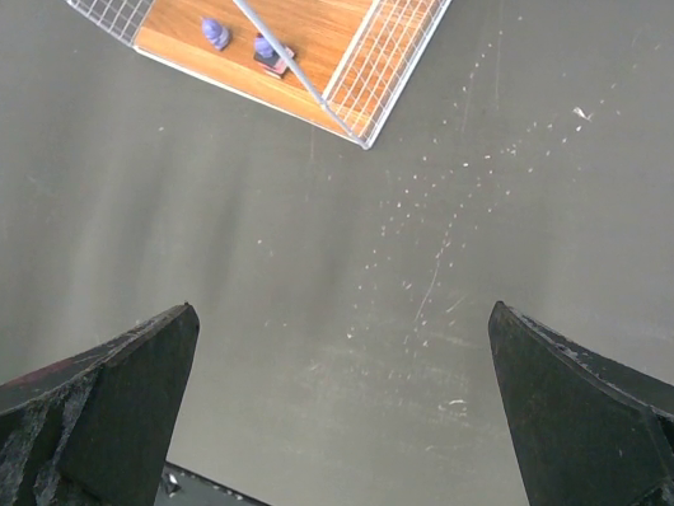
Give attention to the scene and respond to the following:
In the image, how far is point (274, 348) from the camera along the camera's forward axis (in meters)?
0.391

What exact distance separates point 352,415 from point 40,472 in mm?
295

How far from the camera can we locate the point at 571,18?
13.23 inches

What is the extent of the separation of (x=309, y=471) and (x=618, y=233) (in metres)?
0.265

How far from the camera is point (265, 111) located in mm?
435

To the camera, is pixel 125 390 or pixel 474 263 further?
pixel 474 263

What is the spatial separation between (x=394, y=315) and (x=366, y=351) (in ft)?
0.108

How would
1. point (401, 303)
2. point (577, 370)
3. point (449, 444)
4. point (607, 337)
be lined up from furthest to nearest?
1. point (401, 303)
2. point (449, 444)
3. point (607, 337)
4. point (577, 370)

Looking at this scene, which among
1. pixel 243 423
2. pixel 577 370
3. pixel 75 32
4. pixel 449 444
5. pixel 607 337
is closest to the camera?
pixel 577 370

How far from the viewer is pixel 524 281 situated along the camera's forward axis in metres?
0.321

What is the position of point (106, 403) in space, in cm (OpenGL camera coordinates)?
(-4.4, -2.9, -9.7)

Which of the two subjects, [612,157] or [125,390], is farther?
[612,157]

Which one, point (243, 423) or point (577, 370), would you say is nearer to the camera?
point (577, 370)

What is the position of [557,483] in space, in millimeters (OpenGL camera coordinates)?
(46, -48, -101)

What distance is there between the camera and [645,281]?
29.1cm

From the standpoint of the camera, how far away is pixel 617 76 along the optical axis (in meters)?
0.317

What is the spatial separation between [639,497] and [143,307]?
1.452ft

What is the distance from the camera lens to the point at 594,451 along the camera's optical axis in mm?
86

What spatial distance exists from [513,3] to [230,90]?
9.80 inches

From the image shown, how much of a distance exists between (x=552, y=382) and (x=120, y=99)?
1.732 ft

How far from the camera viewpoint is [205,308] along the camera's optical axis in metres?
0.426

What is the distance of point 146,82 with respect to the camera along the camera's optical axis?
0.506m

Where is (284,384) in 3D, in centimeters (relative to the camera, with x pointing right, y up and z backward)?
(-4.0, -10.0, -38.2)
